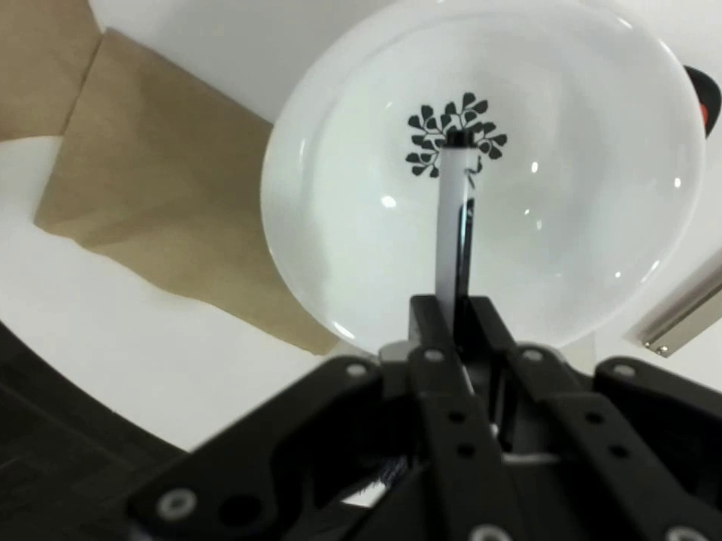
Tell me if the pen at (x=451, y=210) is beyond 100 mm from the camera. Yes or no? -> Yes.
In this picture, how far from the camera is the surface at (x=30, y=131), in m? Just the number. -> 0.231
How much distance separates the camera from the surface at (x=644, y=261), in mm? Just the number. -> 205
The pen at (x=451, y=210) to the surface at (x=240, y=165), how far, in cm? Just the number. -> 12.2
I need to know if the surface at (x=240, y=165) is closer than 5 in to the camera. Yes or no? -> No.
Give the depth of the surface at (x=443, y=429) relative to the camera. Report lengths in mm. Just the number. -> 94
